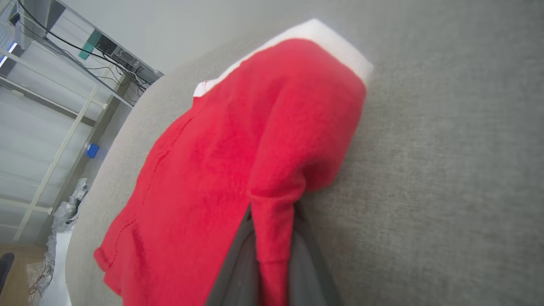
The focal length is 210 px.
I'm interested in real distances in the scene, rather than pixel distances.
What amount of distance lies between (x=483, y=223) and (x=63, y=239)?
1.818 metres

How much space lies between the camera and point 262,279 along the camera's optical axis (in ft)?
0.213

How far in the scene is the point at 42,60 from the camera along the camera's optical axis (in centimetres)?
170.4

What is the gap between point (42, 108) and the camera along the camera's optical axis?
1.749m

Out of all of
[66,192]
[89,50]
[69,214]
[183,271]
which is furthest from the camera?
[66,192]

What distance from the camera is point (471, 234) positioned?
0.071 metres

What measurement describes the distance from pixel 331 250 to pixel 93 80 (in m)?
2.003

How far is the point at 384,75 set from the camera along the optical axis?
117 millimetres

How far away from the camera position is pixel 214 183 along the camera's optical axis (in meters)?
0.129

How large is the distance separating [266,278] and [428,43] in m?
0.142

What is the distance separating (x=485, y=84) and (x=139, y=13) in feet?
2.970

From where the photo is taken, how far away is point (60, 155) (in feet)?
6.170

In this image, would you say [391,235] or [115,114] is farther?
[115,114]

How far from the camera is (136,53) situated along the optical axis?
872 mm

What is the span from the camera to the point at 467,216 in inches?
2.88

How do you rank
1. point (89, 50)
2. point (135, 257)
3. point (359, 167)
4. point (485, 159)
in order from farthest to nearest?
1. point (89, 50)
2. point (135, 257)
3. point (359, 167)
4. point (485, 159)

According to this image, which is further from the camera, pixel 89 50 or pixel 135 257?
pixel 89 50

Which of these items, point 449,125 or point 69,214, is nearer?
point 449,125

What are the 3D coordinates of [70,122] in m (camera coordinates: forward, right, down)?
(1.906, -1.895, -0.454)

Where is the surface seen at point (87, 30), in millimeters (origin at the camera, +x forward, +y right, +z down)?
(1662, -1534, -1172)

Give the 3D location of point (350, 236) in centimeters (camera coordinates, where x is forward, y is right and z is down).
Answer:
(9.3, 3.5, 3.0)

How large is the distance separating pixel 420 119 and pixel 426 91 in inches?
0.65

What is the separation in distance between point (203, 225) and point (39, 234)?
2664 mm
